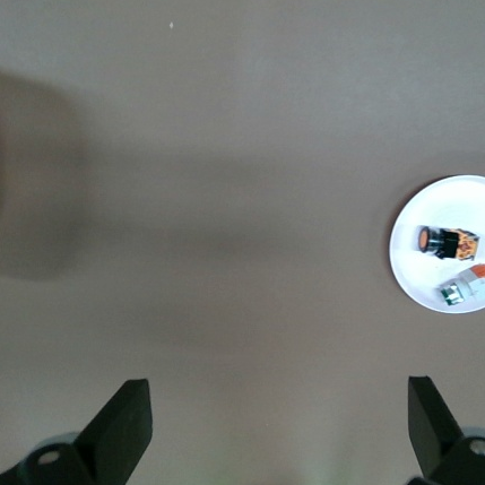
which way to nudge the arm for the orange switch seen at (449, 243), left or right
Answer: right
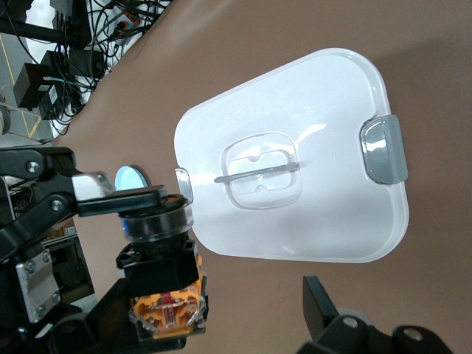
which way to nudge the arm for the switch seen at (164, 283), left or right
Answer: left
